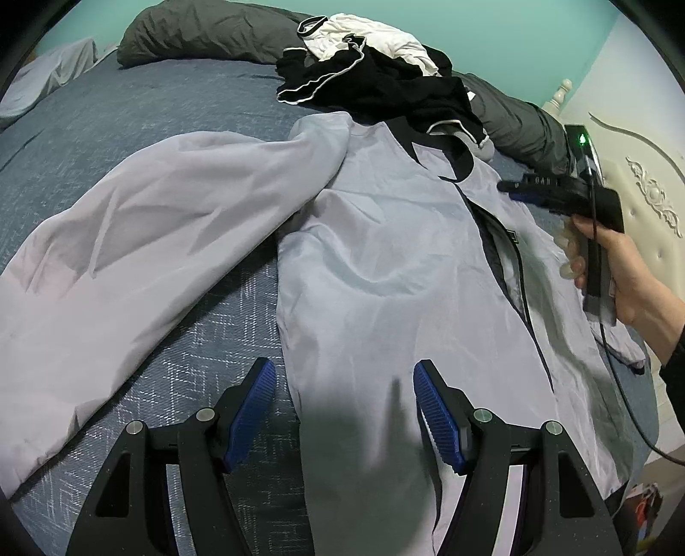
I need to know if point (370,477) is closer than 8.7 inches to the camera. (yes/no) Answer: yes
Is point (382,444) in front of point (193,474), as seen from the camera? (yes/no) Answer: no
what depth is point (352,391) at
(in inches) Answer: 5.3 inches
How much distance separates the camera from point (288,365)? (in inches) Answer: 5.5 inches
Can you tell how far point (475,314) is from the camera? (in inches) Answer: 8.1 inches
